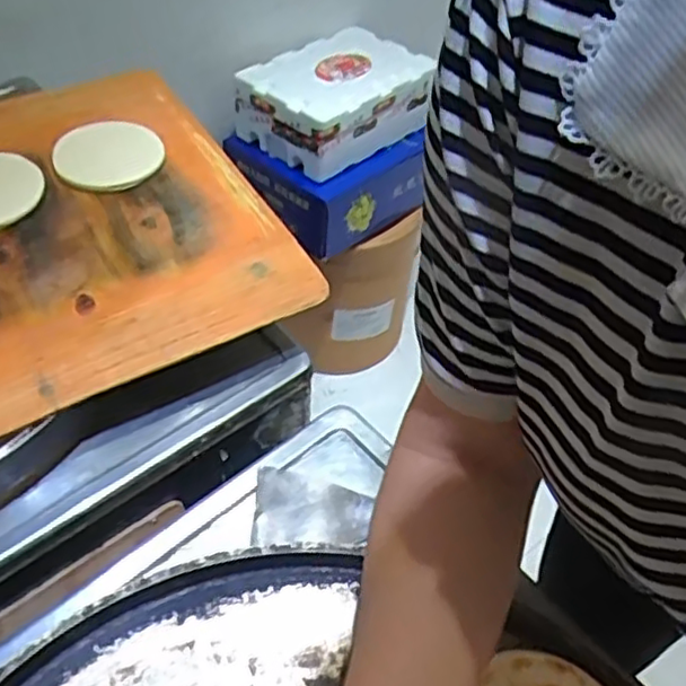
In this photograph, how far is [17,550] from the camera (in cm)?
58.6

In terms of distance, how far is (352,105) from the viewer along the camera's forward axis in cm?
129.1

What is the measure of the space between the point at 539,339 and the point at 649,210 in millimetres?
84

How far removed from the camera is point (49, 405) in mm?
597

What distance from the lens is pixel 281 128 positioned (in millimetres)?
1329

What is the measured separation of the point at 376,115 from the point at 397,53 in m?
0.16

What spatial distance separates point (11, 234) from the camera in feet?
2.42

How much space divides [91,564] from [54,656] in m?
0.17

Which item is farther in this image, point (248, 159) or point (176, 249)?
point (248, 159)

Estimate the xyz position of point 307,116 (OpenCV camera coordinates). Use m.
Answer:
(-0.062, -0.395, 1.281)

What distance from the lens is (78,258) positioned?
722mm

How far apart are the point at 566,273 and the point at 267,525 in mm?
398

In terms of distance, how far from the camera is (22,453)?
0.59 meters

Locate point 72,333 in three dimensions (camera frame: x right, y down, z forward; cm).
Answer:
(-24.2, -0.9, 65.7)

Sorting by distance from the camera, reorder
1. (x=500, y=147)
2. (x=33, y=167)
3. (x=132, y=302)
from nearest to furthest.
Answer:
(x=500, y=147) < (x=132, y=302) < (x=33, y=167)

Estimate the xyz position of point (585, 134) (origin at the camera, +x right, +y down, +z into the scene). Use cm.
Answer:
(8.1, -7.0, 24.7)

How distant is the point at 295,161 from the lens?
53.88 inches

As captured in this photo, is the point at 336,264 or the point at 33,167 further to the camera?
the point at 336,264

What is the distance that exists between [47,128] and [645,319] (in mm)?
770

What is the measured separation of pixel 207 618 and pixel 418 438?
0.728 ft

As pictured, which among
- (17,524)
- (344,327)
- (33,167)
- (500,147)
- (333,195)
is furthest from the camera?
(344,327)

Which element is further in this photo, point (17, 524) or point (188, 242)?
point (188, 242)

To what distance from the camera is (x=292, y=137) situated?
4.322 feet
